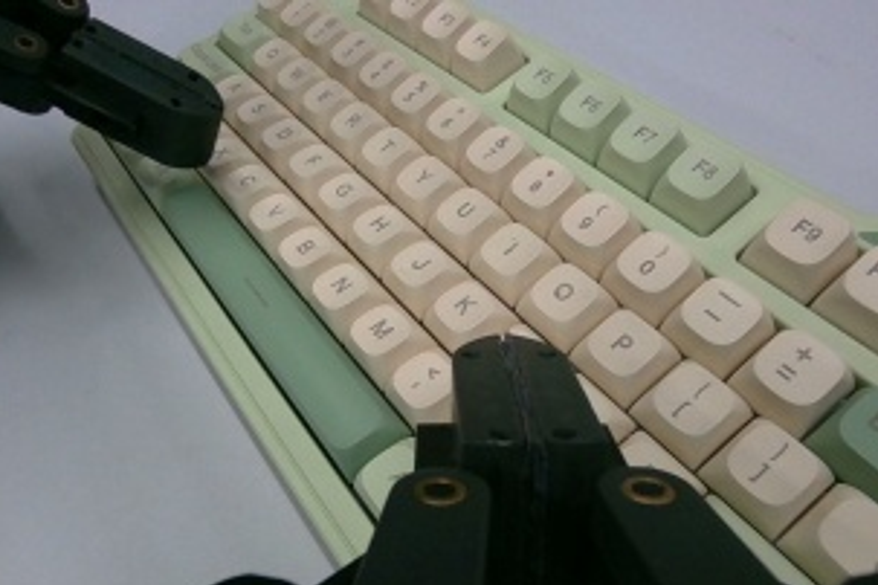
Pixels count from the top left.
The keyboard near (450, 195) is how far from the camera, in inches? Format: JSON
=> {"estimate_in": 6.8}
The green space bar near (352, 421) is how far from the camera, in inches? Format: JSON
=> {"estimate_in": 5.7}
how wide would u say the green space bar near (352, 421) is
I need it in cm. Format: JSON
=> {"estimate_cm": 1.7}
